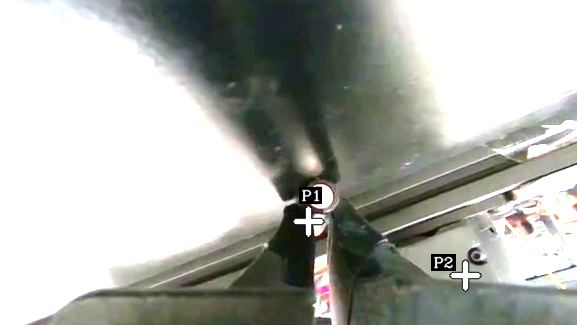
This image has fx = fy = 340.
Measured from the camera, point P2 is 11.9cm away.
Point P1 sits 9.3cm from the camera.
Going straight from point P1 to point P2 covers 6.4cm.
